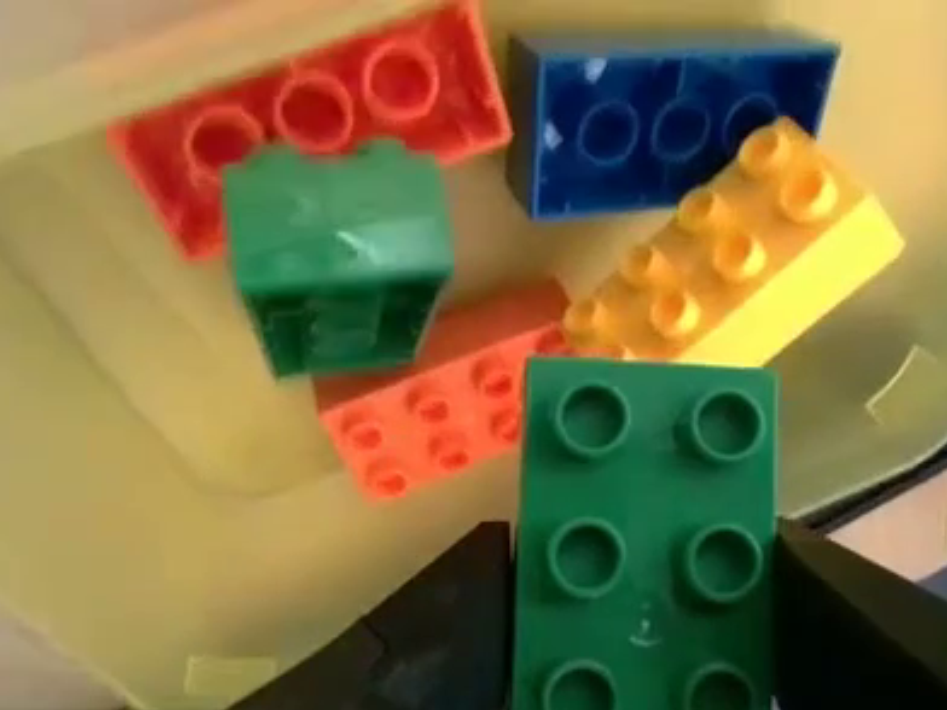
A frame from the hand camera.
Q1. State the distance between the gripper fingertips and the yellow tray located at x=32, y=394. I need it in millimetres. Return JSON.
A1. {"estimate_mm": 144}

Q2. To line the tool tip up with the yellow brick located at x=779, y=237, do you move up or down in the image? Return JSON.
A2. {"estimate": "up"}

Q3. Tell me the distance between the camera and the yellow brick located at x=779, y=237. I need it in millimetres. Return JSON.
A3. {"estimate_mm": 150}

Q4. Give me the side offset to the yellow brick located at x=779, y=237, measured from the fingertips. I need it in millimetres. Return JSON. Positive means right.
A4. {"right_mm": 33}

